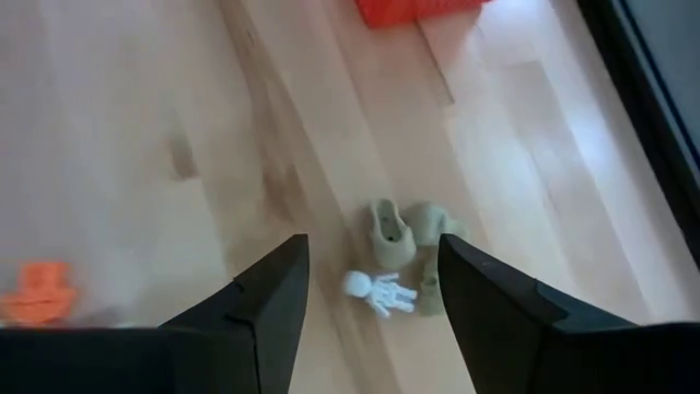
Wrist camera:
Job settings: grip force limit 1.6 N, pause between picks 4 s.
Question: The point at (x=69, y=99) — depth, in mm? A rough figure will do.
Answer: Judging by eye, the point at (x=69, y=99) is 159 millimeters from the camera.

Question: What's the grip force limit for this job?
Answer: 1.6 N

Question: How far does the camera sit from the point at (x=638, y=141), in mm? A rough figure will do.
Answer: In camera coordinates, the point at (x=638, y=141) has a depth of 239 millimeters.

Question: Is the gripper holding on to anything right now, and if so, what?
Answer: No, the gripper's jaws are open and don't appear to be holding anything.

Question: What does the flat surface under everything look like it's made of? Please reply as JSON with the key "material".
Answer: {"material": "wood"}

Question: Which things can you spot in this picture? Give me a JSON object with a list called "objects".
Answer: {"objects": ["small white figure with a round head", "greyish-beige small objects", "orange object", "red object", "black gripper fingers", "dark-edged object at the right", "pale wooden surface"]}

